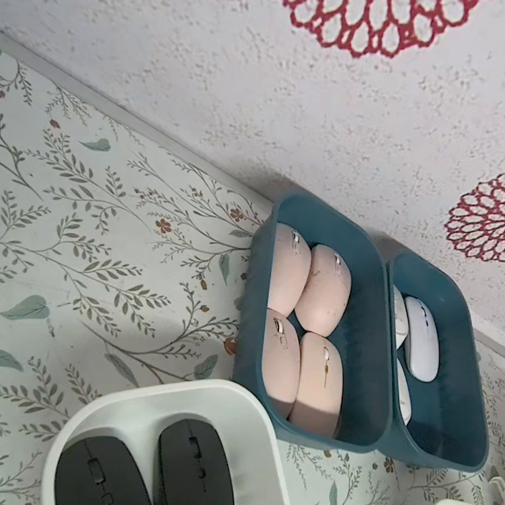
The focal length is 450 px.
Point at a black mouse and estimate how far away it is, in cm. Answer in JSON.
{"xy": [196, 488], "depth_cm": 33.5}
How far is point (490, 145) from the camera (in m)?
0.50
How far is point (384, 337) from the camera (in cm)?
49.7
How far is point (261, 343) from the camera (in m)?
0.38
